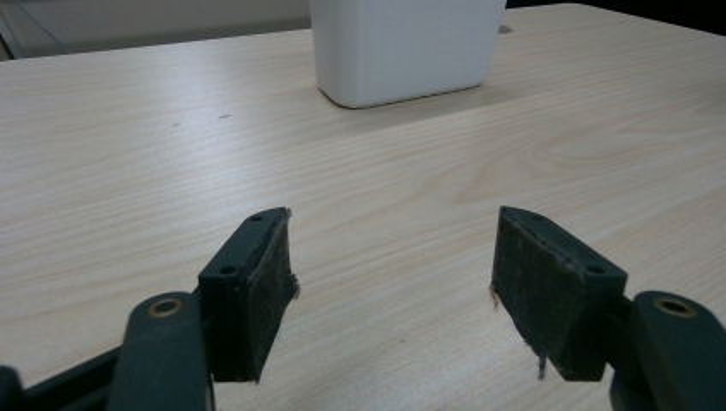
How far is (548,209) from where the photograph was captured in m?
0.192

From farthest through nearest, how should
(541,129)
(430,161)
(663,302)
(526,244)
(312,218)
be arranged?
(541,129) > (430,161) > (312,218) > (526,244) > (663,302)

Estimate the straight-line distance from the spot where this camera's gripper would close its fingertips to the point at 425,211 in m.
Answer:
0.078

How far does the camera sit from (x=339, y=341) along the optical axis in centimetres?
13.0

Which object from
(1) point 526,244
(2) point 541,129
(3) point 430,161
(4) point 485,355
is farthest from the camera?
(2) point 541,129

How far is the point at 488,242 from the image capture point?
0.172 metres

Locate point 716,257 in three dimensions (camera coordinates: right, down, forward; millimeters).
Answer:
(165, 25, 171)

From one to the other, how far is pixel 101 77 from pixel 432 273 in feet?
1.032

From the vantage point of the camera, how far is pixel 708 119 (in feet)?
0.940

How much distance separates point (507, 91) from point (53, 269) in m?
0.324

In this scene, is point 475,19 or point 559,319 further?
point 475,19

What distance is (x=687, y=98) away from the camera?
31.7 centimetres

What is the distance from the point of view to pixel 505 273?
95mm

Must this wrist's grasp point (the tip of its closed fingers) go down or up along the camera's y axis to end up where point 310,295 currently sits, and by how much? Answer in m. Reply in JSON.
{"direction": "down", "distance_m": 0.029}

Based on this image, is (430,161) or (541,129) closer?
(430,161)

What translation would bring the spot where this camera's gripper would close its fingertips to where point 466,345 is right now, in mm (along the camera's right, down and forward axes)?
(27, 43, 19)

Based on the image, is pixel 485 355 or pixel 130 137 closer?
pixel 485 355

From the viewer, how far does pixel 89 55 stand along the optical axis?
0.347m

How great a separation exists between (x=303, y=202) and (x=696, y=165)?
0.813ft

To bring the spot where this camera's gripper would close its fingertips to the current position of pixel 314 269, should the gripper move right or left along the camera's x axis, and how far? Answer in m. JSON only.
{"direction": "left", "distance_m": 0.030}

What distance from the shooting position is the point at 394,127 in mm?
256

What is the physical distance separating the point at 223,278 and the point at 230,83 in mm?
281

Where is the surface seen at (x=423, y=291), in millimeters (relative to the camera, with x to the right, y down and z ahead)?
(25, 35, 148)

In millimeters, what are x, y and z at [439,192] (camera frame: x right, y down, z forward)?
(42, -6, 201)

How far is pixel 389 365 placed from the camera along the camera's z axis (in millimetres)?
124

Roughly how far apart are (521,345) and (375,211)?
0.285ft

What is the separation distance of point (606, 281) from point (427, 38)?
0.237 meters
